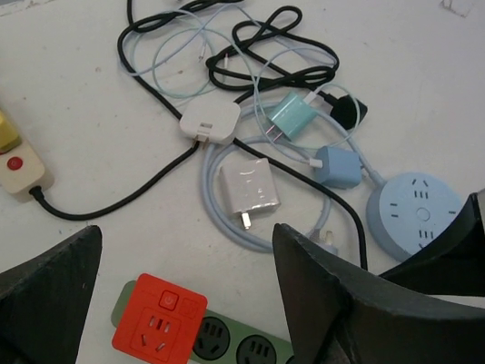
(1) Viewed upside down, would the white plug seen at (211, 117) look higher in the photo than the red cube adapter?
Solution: No
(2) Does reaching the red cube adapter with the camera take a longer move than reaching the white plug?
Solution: No
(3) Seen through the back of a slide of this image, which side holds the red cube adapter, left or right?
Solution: Right
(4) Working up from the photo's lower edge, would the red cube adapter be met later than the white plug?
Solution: No
